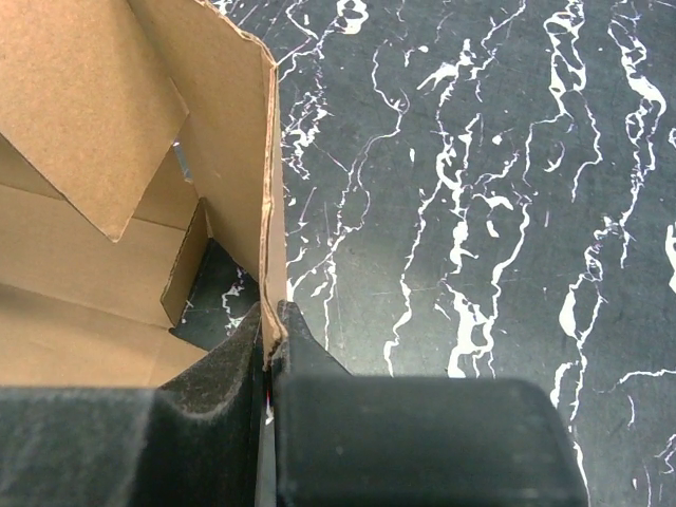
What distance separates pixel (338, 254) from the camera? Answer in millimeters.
Pixel (338, 254) sits about 272 millimeters away.

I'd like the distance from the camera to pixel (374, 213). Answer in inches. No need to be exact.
11 inches from the camera.

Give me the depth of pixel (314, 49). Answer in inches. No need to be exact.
Pixel (314, 49) sits about 13 inches away.

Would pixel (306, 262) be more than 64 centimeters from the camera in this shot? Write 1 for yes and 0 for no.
0

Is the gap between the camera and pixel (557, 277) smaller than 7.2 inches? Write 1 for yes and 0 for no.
0

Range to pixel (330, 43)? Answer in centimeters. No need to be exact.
The camera is 34 centimeters from pixel (330, 43).

